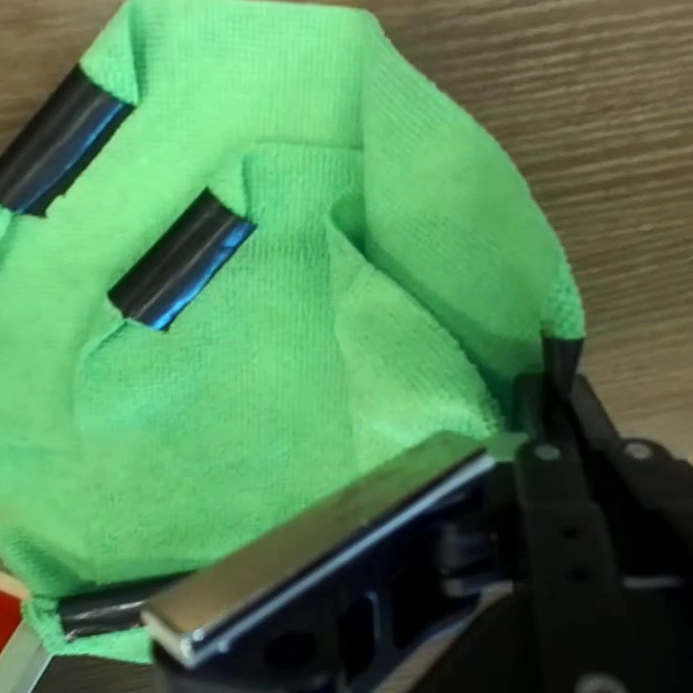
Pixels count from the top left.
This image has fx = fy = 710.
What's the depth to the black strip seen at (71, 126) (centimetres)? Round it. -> 20 centimetres
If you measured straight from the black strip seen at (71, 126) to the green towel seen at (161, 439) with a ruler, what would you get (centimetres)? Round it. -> 10 centimetres
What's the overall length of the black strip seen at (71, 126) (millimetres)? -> 45 millimetres
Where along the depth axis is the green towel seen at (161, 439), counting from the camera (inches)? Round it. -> 9 inches
